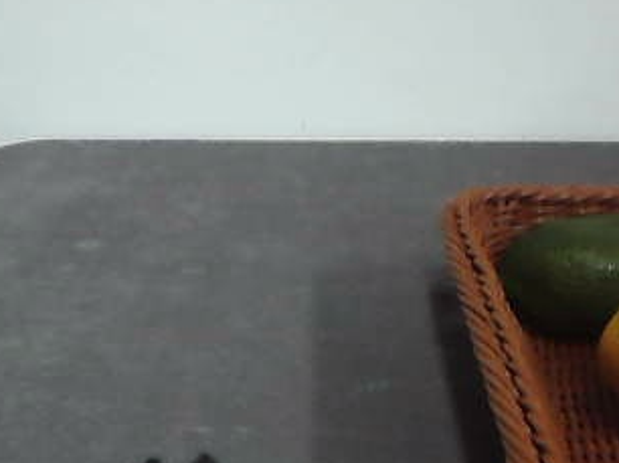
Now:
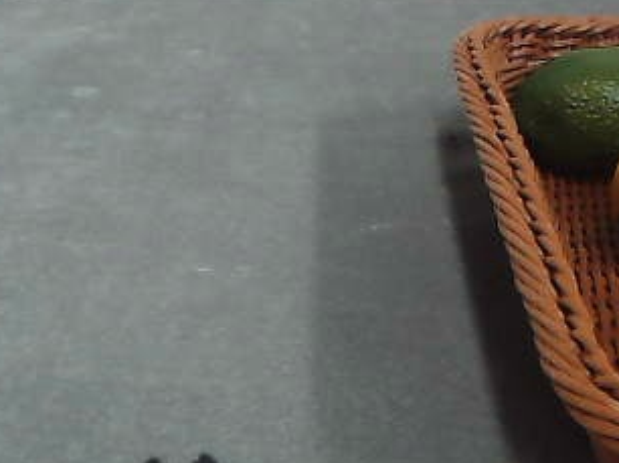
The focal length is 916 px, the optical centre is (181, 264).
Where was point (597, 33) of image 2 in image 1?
[578, 201]
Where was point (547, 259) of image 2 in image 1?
[535, 438]
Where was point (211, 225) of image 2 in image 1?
[211, 383]
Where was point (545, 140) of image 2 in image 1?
[531, 306]
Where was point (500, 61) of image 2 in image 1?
[486, 226]
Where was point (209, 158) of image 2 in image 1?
[209, 314]
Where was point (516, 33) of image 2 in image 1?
[500, 200]
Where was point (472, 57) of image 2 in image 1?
[459, 225]
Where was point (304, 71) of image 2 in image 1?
[300, 226]
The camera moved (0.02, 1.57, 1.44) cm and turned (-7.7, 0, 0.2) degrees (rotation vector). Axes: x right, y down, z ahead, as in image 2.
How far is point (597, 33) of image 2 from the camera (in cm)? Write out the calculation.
Same point in image 1: (578, 201)
Lens distortion: small
With the camera's turn undone = (578, 201) rotated by (7.7, 0, -0.2) degrees = (585, 74)
Parallax in y = 74 − 33 = 41 px
Pixels from centre = 74 − 264 = -190 px
Depth = (focal length × move down − pixels from centre × move ahead) ÷ parallax = (916 × 1.57 − (-190) × 1.44) ÷ 41 = (1438.12 − (-273.6)) ÷ 41 = 1711.72 ÷ 41 = 41.7 cm
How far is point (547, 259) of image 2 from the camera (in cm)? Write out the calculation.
Same point in image 1: (535, 438)
Lens distortion: small
With the camera's turn undone = (535, 438) rotated by (7.7, 0, -0.2) degrees = (530, 312)
Parallax in y = 312 − 259 = 53 px
Pixels from centre = 312 − 264 = 48 px
Depth = (focal length × move down − pixels from centre × move ahead) ÷ parallax = (916 × 1.57 − 48 × 1.44) ÷ 53 = (1438.12 − 69.12) ÷ 53 = 1369 ÷ 53 = 25.8 cm
